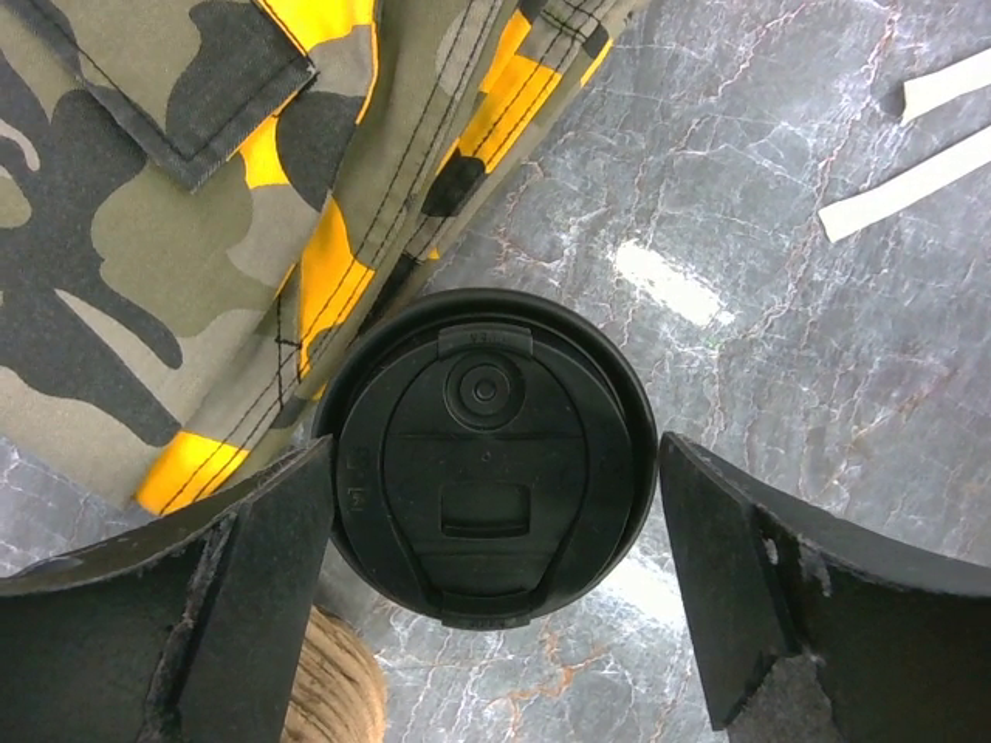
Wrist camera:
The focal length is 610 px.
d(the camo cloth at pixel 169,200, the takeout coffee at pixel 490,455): 13.7 cm
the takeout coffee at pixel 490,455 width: 8.0 cm
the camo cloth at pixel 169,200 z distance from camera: 19.2 cm
